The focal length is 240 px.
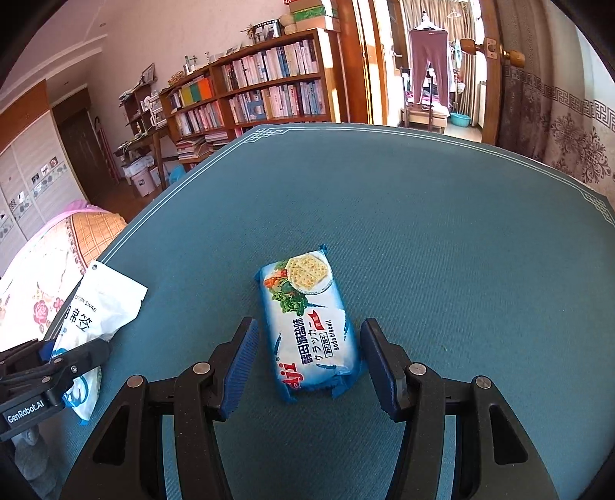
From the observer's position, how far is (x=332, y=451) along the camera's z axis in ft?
0.288

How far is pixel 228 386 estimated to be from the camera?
0.071 meters

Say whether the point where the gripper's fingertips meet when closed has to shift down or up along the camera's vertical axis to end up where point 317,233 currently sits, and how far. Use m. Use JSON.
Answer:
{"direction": "up", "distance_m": 0.058}

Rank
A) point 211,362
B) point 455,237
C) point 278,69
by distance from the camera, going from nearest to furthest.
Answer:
1. point 211,362
2. point 455,237
3. point 278,69

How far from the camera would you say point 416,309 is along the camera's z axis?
133 millimetres

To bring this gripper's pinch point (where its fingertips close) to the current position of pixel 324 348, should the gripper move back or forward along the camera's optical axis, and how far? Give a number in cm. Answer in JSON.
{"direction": "back", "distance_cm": 2.2}

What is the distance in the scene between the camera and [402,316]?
0.432 ft

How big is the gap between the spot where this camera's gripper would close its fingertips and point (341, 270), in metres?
0.051

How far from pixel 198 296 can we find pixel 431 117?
3.277 metres

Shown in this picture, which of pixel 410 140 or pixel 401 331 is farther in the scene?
pixel 410 140

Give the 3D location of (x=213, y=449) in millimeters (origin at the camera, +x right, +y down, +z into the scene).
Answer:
(-24, 49, 43)

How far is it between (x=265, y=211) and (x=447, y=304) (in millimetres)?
180

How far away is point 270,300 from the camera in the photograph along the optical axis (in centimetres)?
12.9

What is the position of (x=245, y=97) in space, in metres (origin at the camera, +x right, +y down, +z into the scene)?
(-0.408, -1.078, 1.253)

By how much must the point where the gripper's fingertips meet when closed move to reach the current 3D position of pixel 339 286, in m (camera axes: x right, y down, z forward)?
(0.020, -0.020, 0.026)

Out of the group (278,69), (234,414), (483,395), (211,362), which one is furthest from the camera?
(278,69)

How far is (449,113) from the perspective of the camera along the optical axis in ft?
8.600

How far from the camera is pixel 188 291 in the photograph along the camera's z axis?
0.176 meters

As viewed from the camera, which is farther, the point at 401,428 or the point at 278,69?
the point at 278,69

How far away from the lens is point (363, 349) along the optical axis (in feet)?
0.356

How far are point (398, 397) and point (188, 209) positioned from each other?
0.966ft

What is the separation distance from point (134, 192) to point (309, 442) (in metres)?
3.521

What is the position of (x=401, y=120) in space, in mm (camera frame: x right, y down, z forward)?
(1262, -1876, 2590)

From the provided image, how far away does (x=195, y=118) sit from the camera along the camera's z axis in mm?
1573

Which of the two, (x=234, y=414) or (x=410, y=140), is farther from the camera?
(x=410, y=140)

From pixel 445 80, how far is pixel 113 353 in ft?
9.229

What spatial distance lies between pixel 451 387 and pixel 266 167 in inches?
12.17
